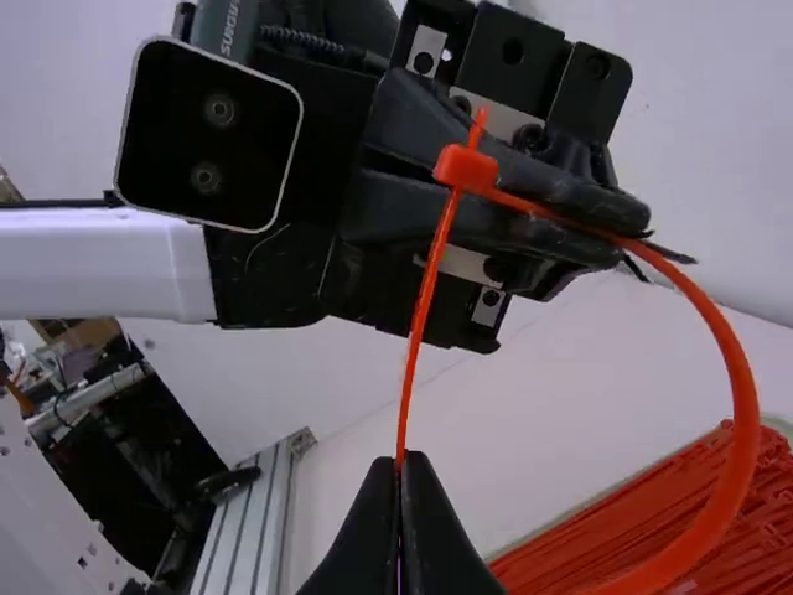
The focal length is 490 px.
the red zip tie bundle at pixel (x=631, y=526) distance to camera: 0.424 m
